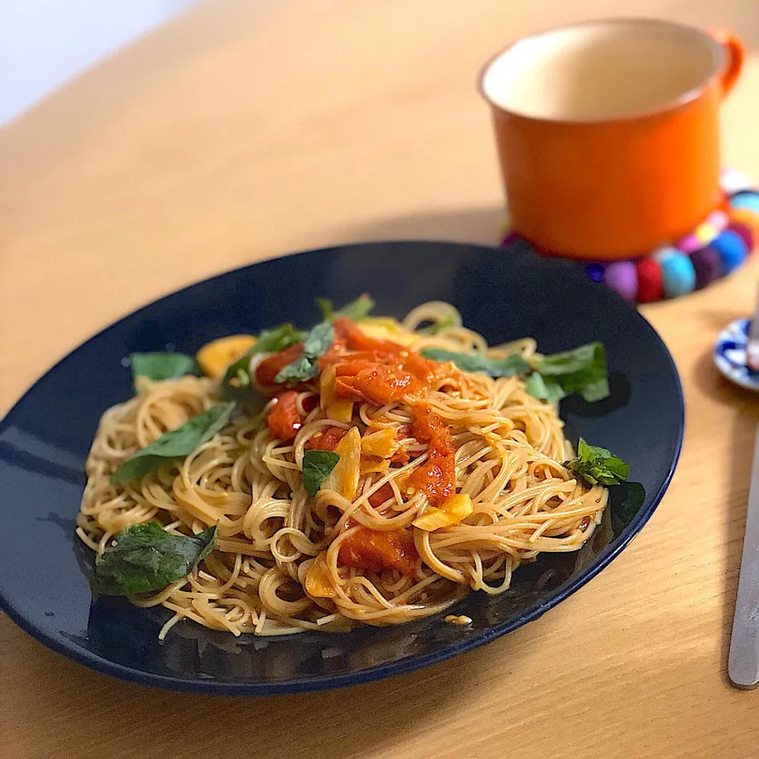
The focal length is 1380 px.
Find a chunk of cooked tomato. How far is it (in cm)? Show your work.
Pixel: (380, 551)
Edges: (340, 548), (418, 553)
Apparent span = √((418 - 340)² + (553 - 548)²) = 78 px
Actual span ≈ 2.3 cm
Depth = focal length · actual span / apparent span = 1380 · 2.3 / 78 = 40.7 cm
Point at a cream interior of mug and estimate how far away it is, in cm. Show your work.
Pixel: (601, 69)
Edges: (482, 85), (722, 54)
Apparent span = √((722 - 482)² + (85 - 54)²) = 242 px
Actual span ≈ 8.9 cm
Depth = focal length · actual span / apparent span = 1380 · 8.9 / 242 = 50.8 cm
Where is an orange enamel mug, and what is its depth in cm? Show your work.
Pixel: (610, 133)
Edges: (520, 232), (705, 33)
Apparent span = √((705 - 520)² + (232 - 33)²) = 272 px
Actual span ≈ 9.5 cm
Depth = focal length · actual span / apparent span = 1380 · 9.5 / 272 = 48.2 cm
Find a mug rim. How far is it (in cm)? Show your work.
Pixel: (610, 20)
Edges: (477, 82), (724, 58)
Apparent span = √((724 - 477)² + (82 - 58)²) = 248 px
Actual span ≈ 8.5 cm
Depth = focal length · actual span / apparent span = 1380 · 8.5 / 248 = 47.3 cm
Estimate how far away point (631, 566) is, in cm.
39.8
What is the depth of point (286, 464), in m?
0.418
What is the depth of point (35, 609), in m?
0.379
